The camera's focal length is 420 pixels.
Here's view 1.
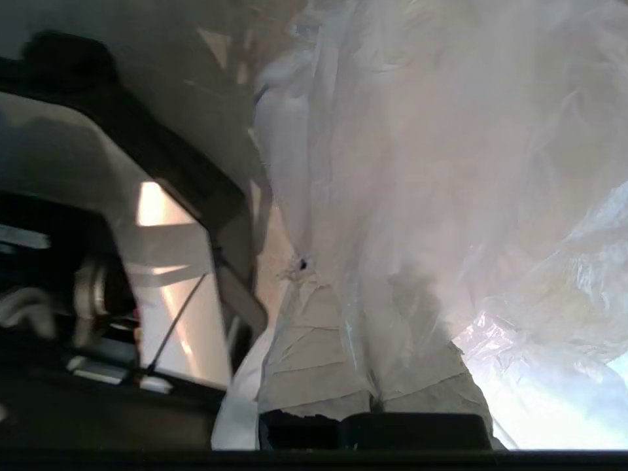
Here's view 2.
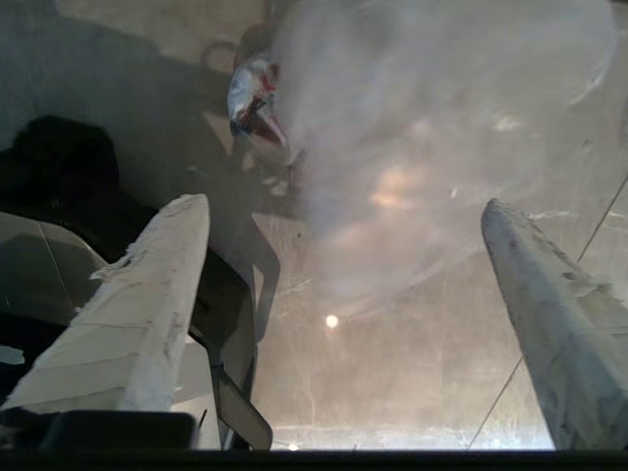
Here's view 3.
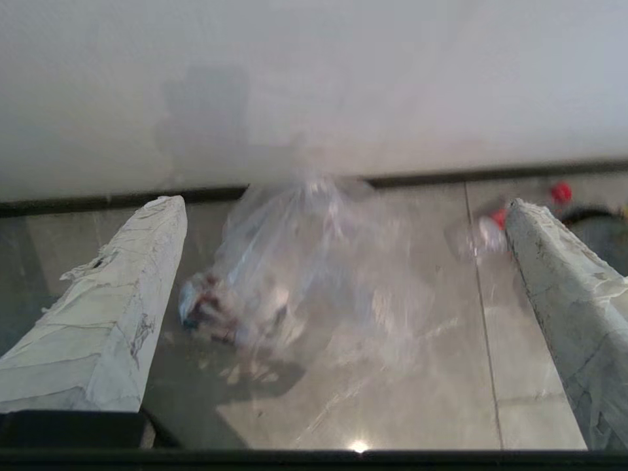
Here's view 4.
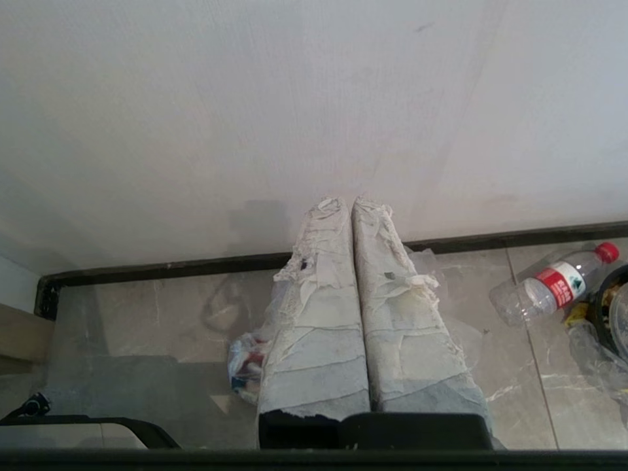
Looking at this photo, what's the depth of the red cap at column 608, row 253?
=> 27.0 inches
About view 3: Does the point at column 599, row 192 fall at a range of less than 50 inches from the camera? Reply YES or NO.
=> YES
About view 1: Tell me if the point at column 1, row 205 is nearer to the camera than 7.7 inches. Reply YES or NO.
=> NO
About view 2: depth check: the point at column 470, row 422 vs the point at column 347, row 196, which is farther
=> The point at column 470, row 422
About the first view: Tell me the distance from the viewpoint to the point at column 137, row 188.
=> 15.5 inches
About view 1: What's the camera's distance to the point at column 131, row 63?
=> 22.2 inches
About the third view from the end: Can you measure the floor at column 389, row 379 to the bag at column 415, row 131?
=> 15.1 inches
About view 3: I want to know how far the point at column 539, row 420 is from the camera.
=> 26.0 inches
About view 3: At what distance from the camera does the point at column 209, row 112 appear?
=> 16.8 inches
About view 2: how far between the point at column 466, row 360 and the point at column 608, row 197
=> 11.4 inches
